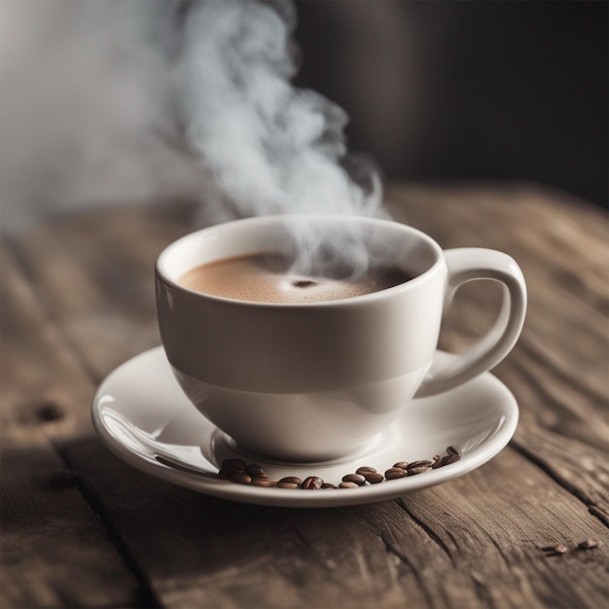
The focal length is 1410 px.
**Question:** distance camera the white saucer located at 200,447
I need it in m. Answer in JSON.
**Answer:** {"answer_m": 0.493}

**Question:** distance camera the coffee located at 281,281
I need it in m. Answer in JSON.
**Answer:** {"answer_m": 0.499}

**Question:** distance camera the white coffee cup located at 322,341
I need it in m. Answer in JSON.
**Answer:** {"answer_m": 0.445}

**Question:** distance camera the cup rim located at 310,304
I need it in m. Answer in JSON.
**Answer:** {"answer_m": 0.440}

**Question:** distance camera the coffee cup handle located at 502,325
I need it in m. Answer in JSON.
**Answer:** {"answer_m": 0.491}

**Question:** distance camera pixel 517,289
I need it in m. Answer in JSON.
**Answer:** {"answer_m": 0.479}

